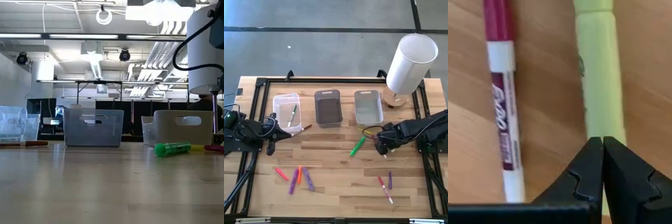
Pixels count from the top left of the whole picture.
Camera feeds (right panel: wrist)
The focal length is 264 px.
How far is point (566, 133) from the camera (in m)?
0.135
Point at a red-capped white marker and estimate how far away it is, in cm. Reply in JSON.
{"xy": [501, 77], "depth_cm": 11.9}
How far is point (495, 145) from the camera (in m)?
0.137
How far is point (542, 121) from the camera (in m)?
0.133
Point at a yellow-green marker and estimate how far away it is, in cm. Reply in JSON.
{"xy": [596, 53], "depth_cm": 11.3}
